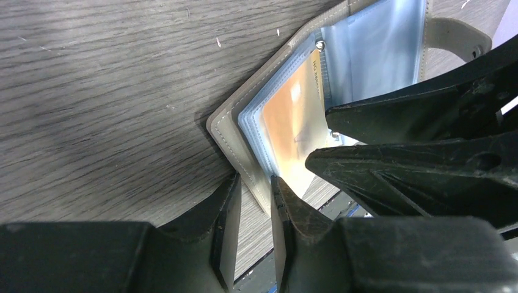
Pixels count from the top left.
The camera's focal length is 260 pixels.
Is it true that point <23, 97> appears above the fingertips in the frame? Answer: yes
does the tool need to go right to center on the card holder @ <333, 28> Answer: yes
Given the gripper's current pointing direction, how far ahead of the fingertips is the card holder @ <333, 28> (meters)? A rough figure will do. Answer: about 0.06 meters
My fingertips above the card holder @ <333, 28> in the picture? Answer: no
